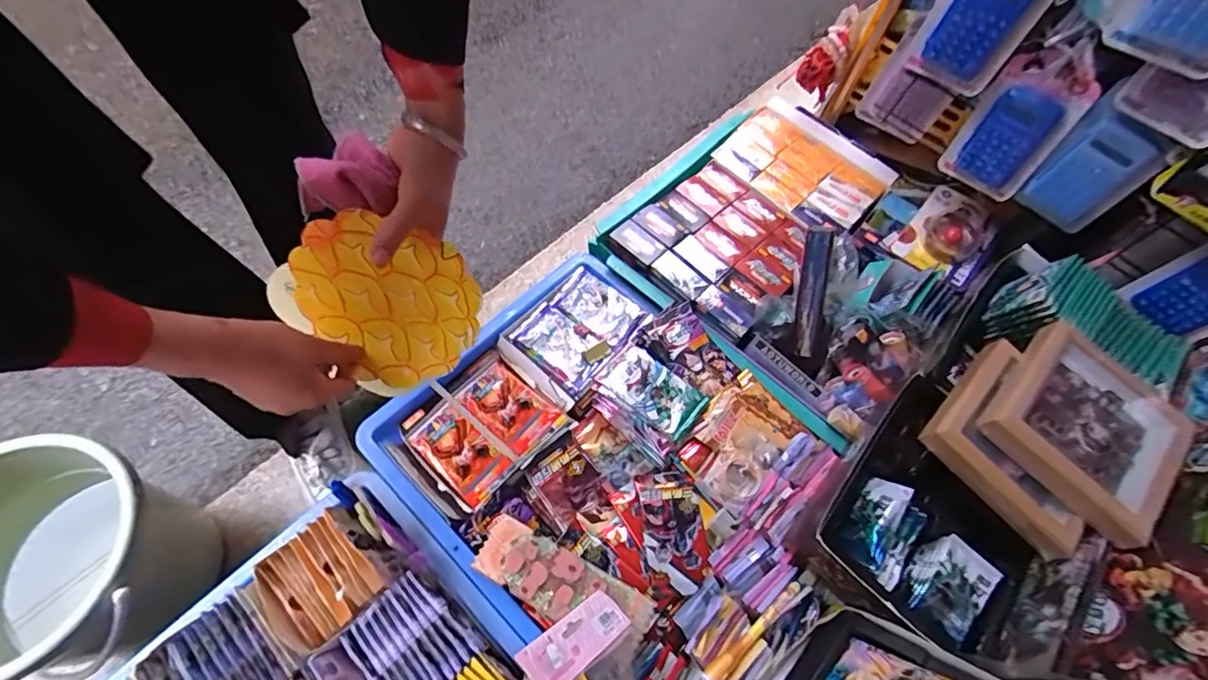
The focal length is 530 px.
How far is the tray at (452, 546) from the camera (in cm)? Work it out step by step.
Edges: (404, 507), (655, 307)
Real span ~ 36.6 cm
Span in pixels = sqrt((655 - 404)**2 + (507 - 307)**2) = 321 px
Distance from the camera = focal length * real span / span in pixels = 530 * 36.6 / 321 = 60.4 cm
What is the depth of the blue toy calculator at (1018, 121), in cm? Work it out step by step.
Edges: (1088, 41), (963, 182)
Real span ~ 20.9 cm
Span in pixels = sqrt((1088 - 963)**2 + (182 - 41)**2) = 188 px
Distance from the camera = focal length * real span / span in pixels = 530 * 20.9 / 188 = 58.9 cm
